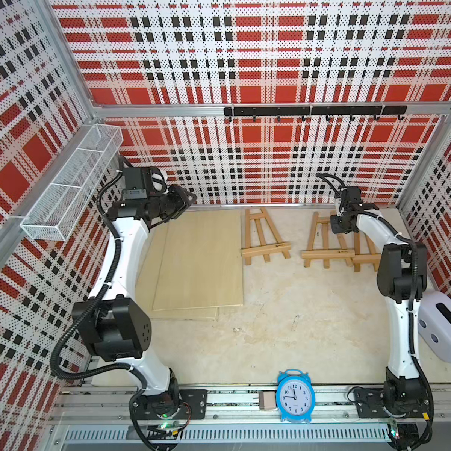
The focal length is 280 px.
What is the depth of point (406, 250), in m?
0.656
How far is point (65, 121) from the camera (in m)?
0.811
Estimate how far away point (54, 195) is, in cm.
72.0
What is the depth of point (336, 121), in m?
0.976
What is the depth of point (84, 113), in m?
0.897
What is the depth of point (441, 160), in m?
1.006
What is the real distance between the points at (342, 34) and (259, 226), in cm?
69.5
